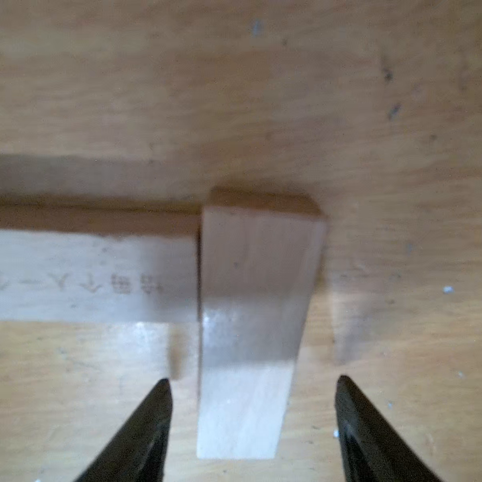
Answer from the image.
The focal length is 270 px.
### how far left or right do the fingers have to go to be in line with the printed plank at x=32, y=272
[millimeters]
left 51

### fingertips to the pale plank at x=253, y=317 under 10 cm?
yes

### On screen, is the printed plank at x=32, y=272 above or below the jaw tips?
above

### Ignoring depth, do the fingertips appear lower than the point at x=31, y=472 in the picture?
no

